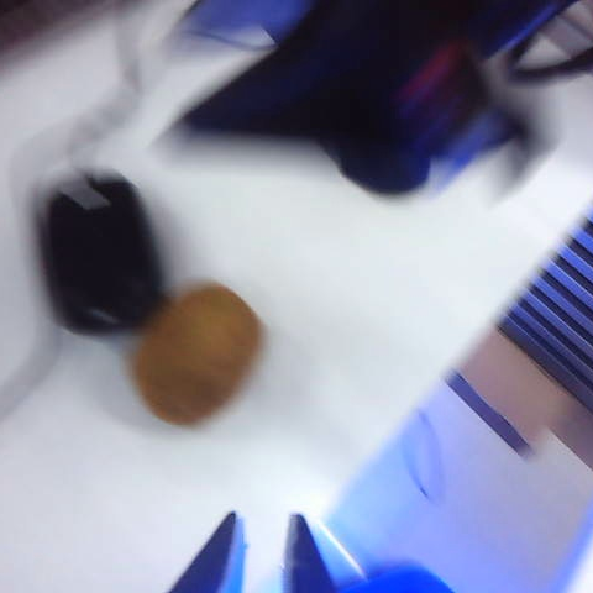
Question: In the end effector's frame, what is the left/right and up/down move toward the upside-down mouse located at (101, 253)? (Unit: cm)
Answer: 10.1 centimetres left, 3.7 centimetres down

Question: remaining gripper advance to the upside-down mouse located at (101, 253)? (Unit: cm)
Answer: 18.9 centimetres

